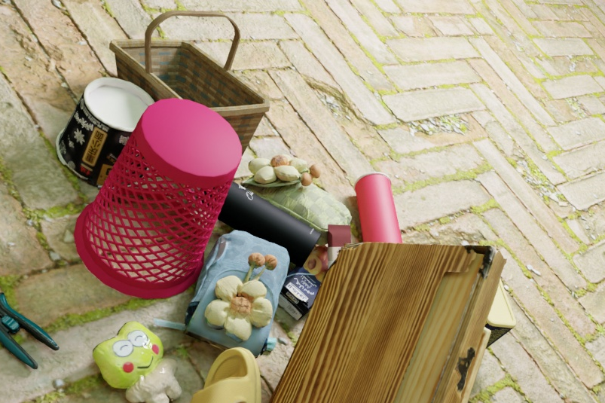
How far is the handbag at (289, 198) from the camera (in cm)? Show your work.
Edges: (241, 180), (352, 223)
True size across the view ≈ 19.0 cm
Size in pixels = √((352 - 241)² + (223 - 180)²) = 119 px
Focal length ≈ 690 px
Depth = focal length × true size / size in pixels = 690 × 19.0 / 119 = 110.2 cm
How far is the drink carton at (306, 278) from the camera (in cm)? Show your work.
Edges: (325, 245), (295, 319)
True size across the view ≈ 12.5 cm
Size in pixels = √((325 - 295)² + (319 - 245)²) = 80 px
Depth = focal length × true size / size in pixels = 690 × 12.5 / 80 = 107.8 cm
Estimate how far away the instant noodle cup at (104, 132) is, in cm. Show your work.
Edges: (131, 83), (74, 174)
True size across the view ≈ 15.7 cm
Size in pixels = √((131 - 74)² + (174 - 83)²) = 107 px
Depth = focal length × true size / size in pixels = 690 × 15.7 / 107 = 101.2 cm
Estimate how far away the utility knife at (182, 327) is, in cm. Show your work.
Edges: (153, 324), (276, 344)
True size across the view ≈ 17.2 cm
Size in pixels = √((276 - 153)² + (344 - 324)²) = 125 px
Depth = focal length × true size / size in pixels = 690 × 17.2 / 125 = 94.9 cm
